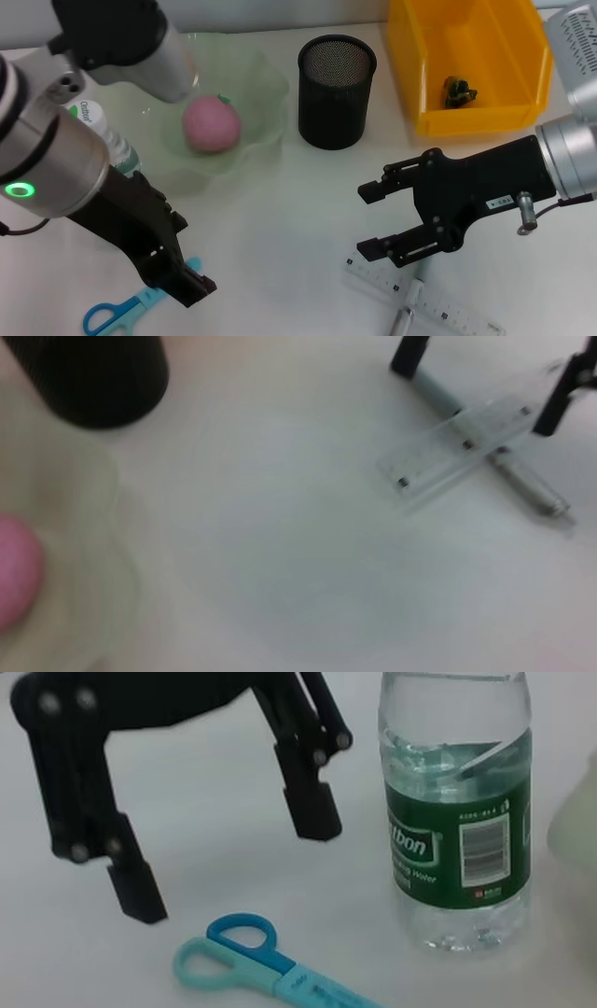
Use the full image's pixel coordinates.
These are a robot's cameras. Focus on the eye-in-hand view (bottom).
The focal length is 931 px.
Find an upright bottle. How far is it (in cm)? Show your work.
Position in the image: (455, 745)
Endpoints: (380, 736), (531, 736)
Size in pixels = 531 - 380 = 151 px
Real size ≈ 5.8 cm
Depth = focal length · real size / size in pixels = 931 · 5.8 / 151 = 35.8 cm
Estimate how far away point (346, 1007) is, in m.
0.382
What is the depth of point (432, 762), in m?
0.358
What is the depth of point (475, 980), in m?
0.395
